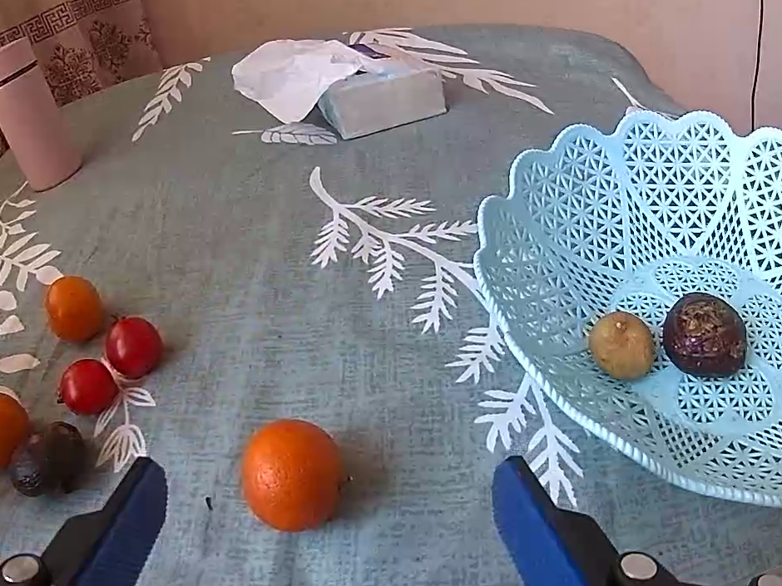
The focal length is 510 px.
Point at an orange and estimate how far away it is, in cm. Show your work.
Location: (290, 460)
Edge pixels: (293, 419), (293, 530)
Apparent span = 530 - 419 = 111 px
Physical span ≈ 3.7 cm
Depth = focal length × physical span / apparent span = 510 × 3.7 / 111 = 17.0 cm
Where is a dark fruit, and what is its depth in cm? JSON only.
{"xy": [702, 329], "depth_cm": 16.0}
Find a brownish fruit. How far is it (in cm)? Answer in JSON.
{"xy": [619, 340], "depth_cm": 17.4}
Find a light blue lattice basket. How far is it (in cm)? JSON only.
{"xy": [660, 209], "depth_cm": 22.3}
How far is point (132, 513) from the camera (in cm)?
9.3
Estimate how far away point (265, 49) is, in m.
0.391
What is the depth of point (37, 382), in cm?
26.2
